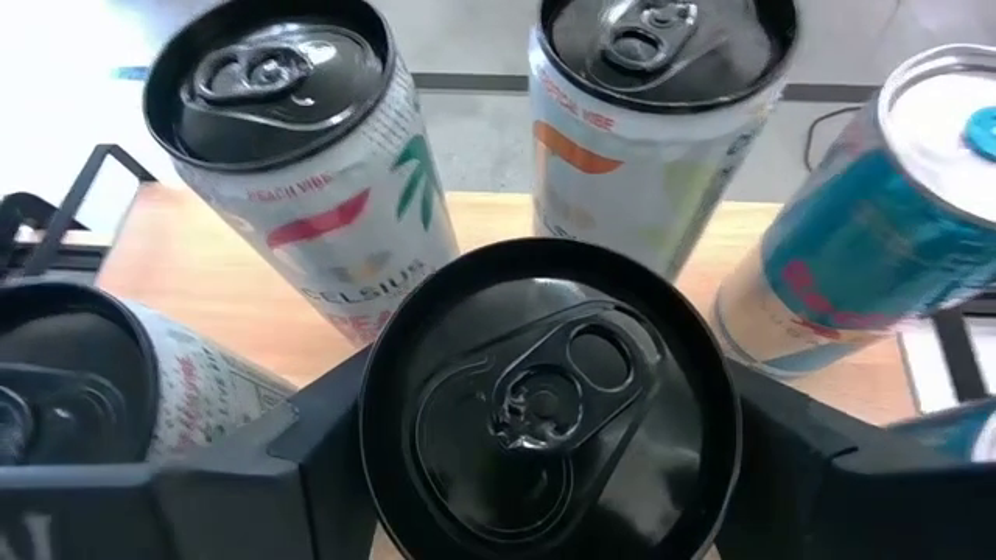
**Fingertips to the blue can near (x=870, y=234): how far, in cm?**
8.9 cm

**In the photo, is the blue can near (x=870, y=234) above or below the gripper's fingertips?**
above

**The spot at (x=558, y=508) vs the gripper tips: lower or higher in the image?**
lower

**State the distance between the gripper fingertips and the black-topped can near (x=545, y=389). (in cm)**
2.9 cm

